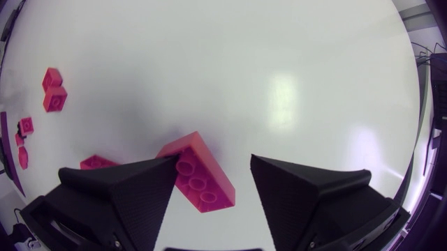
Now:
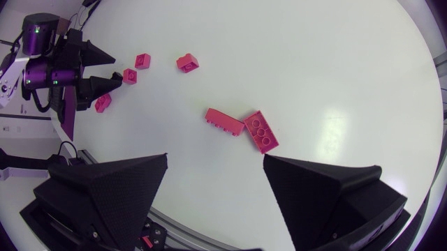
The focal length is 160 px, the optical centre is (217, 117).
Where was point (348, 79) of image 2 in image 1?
[291, 52]
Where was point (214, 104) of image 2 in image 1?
[91, 146]
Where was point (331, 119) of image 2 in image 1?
[269, 129]
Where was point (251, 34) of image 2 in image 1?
[116, 24]
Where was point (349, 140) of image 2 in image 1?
[306, 151]
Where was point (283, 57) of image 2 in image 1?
[163, 44]
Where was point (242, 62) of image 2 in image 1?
[106, 74]
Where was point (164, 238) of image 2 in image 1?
out of view
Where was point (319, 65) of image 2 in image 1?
[231, 39]
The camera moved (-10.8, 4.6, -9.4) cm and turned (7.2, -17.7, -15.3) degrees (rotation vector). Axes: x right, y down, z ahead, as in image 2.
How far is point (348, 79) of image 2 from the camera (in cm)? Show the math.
Same point in image 1: (291, 52)
Lens distortion: too large to triangulate
Depth by eye ≈ 21.3 cm
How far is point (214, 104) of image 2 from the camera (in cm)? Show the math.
Same point in image 1: (91, 146)
Lens distortion: too large to triangulate
Depth by eye ≈ 28.7 cm
